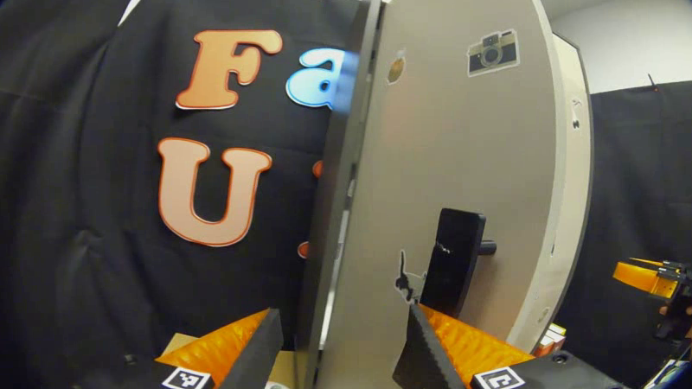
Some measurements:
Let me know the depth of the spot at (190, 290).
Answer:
Its depth is about 68.7 cm.
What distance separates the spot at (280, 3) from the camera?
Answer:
Maybe 66.2 cm.
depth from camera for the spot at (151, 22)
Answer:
That's 57.1 cm.
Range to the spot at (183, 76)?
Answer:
I'd say 62.7 cm.
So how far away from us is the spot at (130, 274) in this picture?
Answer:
Roughly 63.9 cm from the viewpoint.
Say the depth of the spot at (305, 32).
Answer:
Roughly 68.5 cm.
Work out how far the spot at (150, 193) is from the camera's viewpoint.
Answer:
64.2 cm, roughly.
